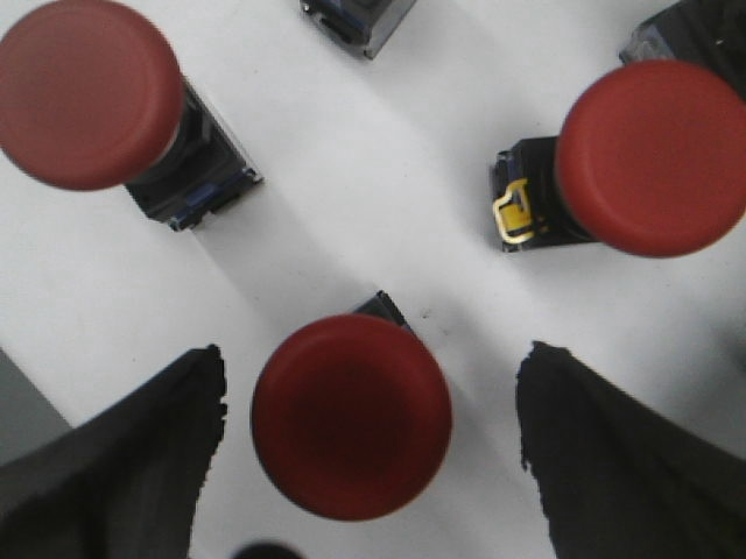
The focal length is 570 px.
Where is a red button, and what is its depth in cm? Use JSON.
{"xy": [651, 146], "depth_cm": 10.9}
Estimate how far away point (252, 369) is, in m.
0.18
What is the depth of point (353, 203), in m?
0.18
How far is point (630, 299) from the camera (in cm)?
18.3
